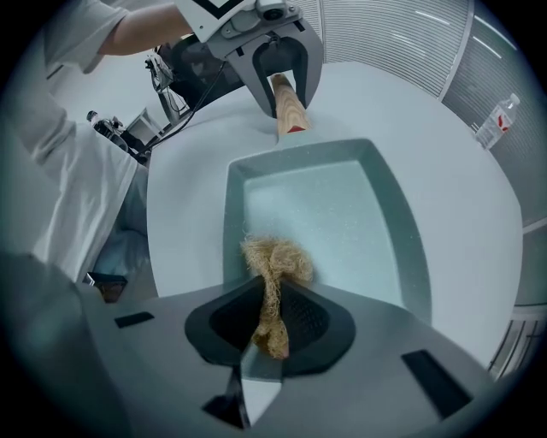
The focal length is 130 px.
Along the viewing direction, how far away is the tan fibre scrubber seen at (279, 262) in centimetres?
I'd estimate 10.3 cm.

Along the viewing direction, how far away is the spot at pixel (289, 261) in centimetres?
I'd estimate 10.5 cm.

Along the viewing direction, how far away is the spot at pixel (285, 183) in centimetres?
I'd estimate 14.3 cm.

Along the viewing direction, how far away is the spot at pixel (254, 134) in centimetres?
I'd estimate 19.2 cm.

Along the viewing direction, how far away is the spot at pixel (214, 182) in centimetres?
I'd estimate 17.1 cm.

Along the viewing direction, how far away is the spot at pixel (322, 215) in centimetres?
I'd estimate 12.4 cm.

camera to the spot at pixel (358, 158) distance pls
Report lengths in centimetres.
Close to 12.9 cm.

Range to the spot at pixel (300, 186) in centimetres?
The spot at pixel (300, 186) sits about 13.9 cm away.

